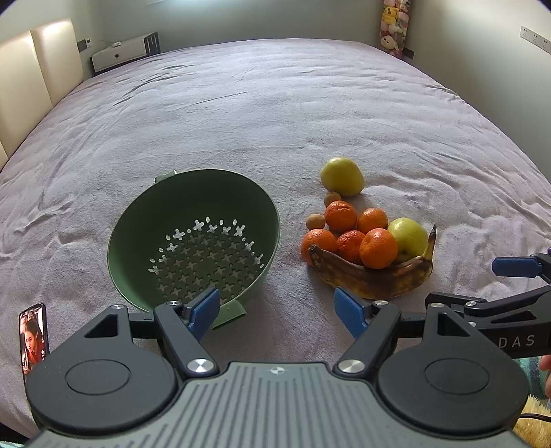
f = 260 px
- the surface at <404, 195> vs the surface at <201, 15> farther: The surface at <201, 15>
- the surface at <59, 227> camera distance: 35.8 centimeters
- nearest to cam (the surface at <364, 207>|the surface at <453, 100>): The surface at <364, 207>
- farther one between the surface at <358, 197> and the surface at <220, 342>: The surface at <358, 197>
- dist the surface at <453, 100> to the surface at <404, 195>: 75.6 centimeters
